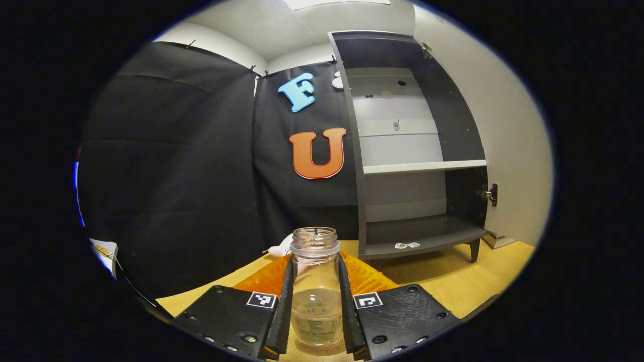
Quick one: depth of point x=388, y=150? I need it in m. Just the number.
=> 0.538
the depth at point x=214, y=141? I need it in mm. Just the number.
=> 670
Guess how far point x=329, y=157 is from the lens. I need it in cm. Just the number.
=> 77.6
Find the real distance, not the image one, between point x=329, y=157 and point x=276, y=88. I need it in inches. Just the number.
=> 27.7
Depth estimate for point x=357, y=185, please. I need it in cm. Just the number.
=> 30.3
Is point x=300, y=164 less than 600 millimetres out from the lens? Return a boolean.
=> False
